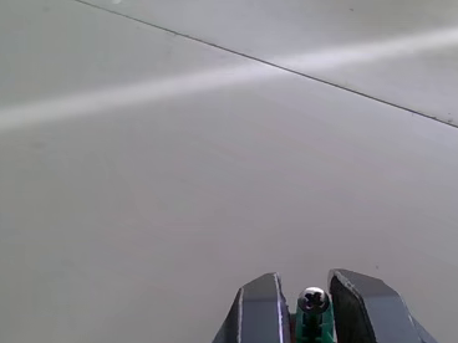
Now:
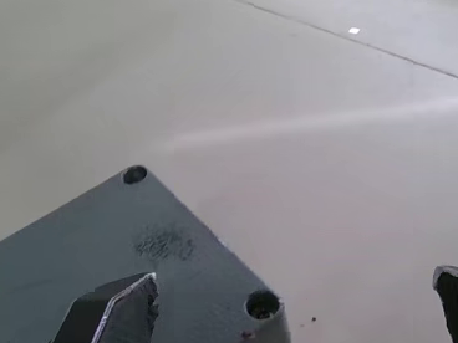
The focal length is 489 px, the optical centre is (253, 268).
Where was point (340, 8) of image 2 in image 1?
out of view
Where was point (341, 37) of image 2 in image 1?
[98, 9]
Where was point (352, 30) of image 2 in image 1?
[115, 1]
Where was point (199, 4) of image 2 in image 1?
out of view
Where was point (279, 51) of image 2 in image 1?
[22, 28]
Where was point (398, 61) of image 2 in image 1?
[160, 33]
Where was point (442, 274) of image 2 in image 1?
on the gripper
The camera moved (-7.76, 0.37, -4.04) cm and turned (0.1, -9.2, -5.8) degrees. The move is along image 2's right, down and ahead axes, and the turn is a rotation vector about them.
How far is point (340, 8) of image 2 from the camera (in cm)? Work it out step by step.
Match in image 1: out of view, so can't triangulate
Depth ≈ 31.5 cm
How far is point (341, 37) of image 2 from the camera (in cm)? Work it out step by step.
Match in image 1: (98, 9)
Lens distortion: small
With the camera's turn undone = (98, 9) rotated by (-0.1, 9.2, 5.8) degrees = (206, 8)
Disparity in x = 206 - 341 = -135 px
Pixels from centre = 206 - 253 = -47 px
Depth = (focal length × move right - pixels from centre × move ahead) / disparity = (489 × (-7.76) - (-47) × (-4.04)) / (-135) = (-3794.64 - 189.88) / (-135) = -3984.52 / (-135) = 29.5 cm
